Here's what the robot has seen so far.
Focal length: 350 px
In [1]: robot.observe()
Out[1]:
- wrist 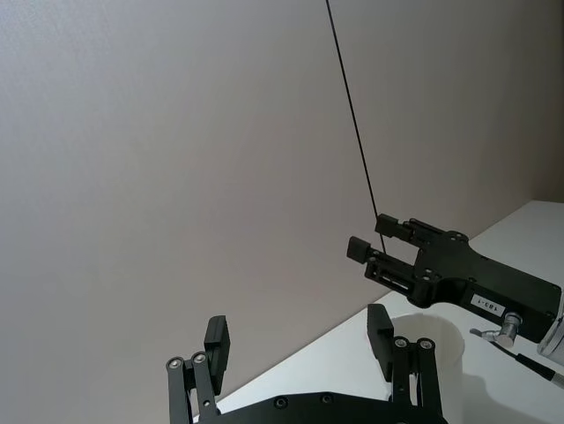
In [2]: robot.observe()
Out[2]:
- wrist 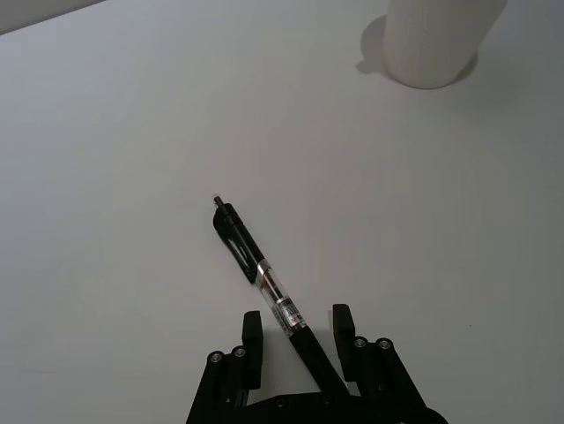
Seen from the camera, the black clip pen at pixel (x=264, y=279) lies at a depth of 8 in.
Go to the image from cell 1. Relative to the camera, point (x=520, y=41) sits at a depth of 26 in.
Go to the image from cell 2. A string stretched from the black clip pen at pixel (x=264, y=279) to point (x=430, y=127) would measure 6 in.
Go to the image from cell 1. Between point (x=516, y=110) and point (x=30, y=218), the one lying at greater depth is point (x=516, y=110).
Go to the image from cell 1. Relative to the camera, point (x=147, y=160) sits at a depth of 16 in.
